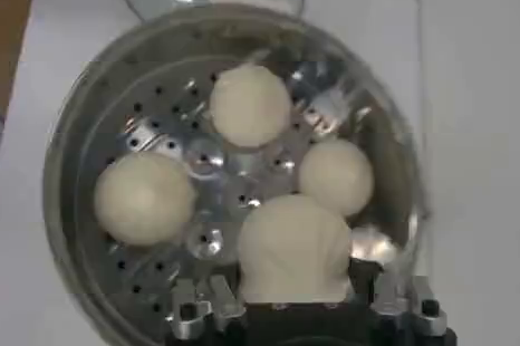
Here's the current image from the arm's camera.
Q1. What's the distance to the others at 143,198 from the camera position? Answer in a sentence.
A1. From the viewpoint of this photo, the others at 143,198 is 26.8 centimeters away.

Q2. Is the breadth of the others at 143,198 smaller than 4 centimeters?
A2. no

